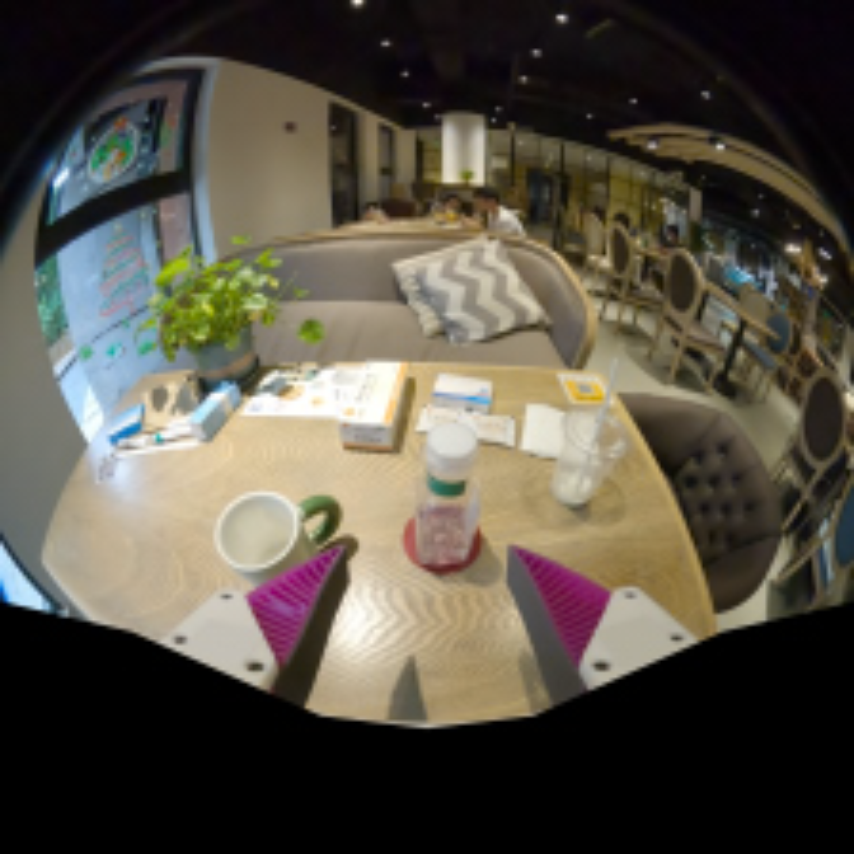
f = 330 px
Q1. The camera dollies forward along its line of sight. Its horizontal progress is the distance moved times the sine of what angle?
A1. approx. 48 degrees

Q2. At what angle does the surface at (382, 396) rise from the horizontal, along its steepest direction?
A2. approx. 3 degrees

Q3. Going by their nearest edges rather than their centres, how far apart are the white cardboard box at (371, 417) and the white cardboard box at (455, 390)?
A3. approx. 4cm

